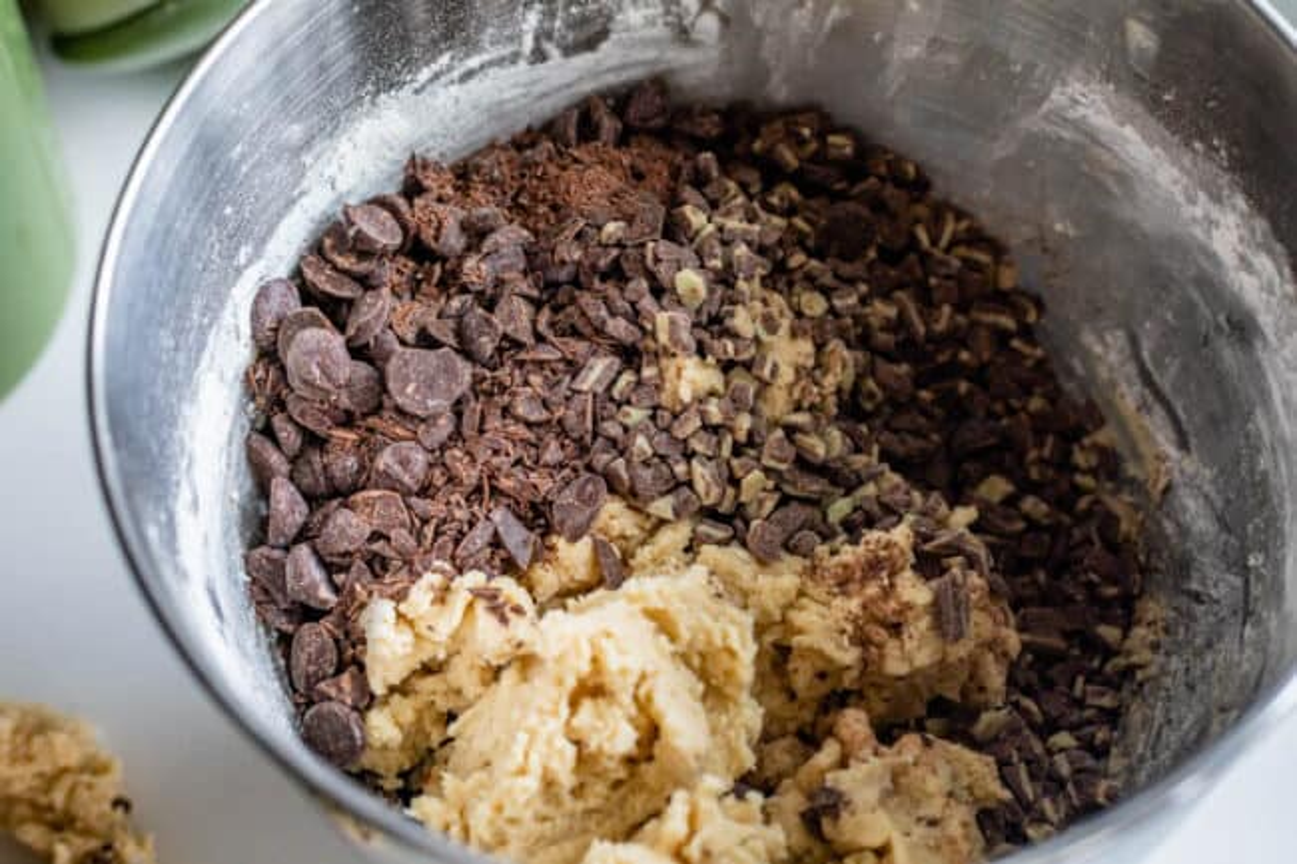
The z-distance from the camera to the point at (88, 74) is 20.1 inches.
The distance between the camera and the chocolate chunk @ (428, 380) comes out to 17.1 inches.
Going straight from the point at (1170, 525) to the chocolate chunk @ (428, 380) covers 5.9 inches.
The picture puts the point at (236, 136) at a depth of 16.3 inches.
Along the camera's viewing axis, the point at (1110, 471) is 18.4 inches out.
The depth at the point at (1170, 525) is 18.0 inches.
